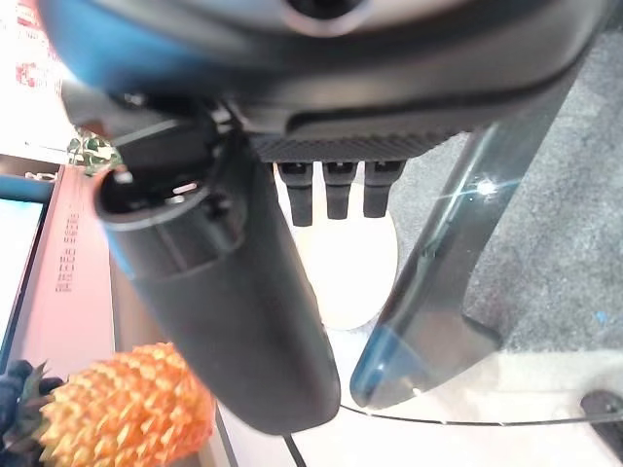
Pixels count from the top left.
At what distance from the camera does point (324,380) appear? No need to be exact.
approx. 8 cm

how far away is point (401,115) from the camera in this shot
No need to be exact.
approx. 5 cm

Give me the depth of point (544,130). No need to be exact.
approx. 25 cm

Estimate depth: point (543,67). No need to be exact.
approx. 5 cm

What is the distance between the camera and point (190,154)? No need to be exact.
approx. 5 cm

